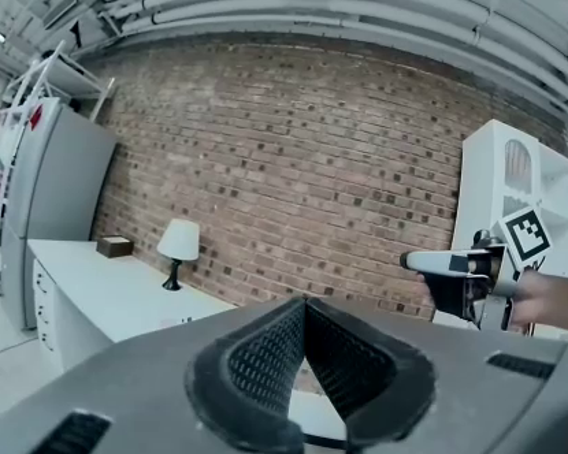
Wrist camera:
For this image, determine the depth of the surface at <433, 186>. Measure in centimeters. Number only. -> 91.5
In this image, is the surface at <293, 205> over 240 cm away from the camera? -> no
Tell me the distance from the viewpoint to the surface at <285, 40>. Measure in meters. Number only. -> 1.097
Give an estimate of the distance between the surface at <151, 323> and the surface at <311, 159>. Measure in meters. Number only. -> 1.035
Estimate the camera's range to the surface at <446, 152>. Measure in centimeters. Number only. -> 89.8
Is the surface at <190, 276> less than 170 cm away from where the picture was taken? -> yes
